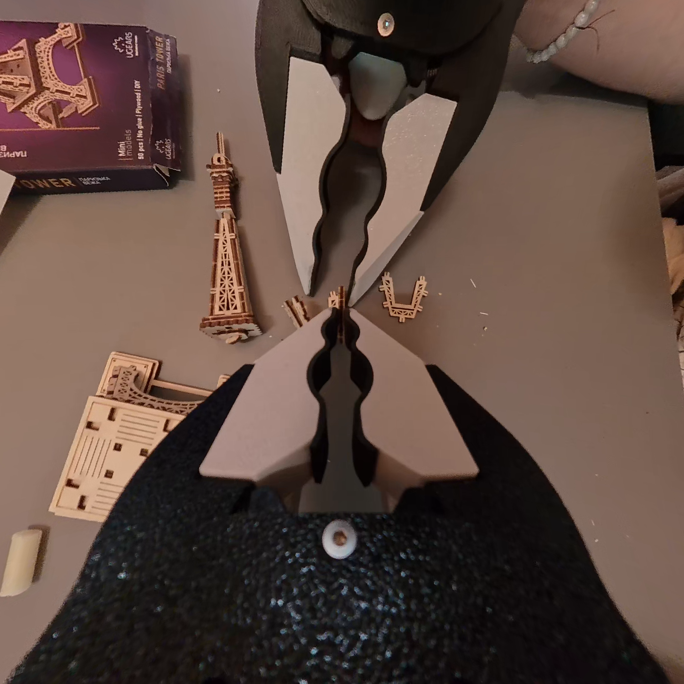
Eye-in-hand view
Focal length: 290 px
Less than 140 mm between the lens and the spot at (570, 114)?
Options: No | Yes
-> No
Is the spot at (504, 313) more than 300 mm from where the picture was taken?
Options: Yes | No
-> No
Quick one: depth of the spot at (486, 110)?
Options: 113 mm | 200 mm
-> 113 mm
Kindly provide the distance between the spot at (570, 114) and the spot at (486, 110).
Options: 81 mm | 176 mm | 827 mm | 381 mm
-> 176 mm
